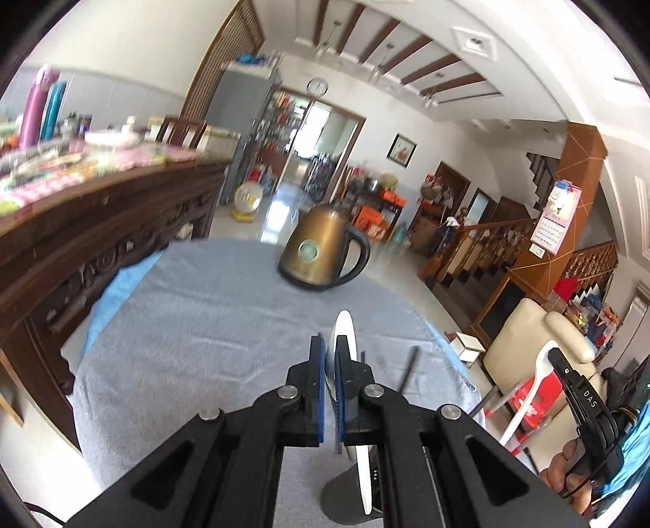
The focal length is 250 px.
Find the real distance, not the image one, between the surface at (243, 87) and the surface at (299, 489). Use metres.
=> approximately 3.24m
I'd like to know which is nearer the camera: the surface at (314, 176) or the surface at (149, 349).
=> the surface at (149, 349)
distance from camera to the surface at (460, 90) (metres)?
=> approximately 2.35m
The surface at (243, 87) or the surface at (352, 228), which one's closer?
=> the surface at (352, 228)
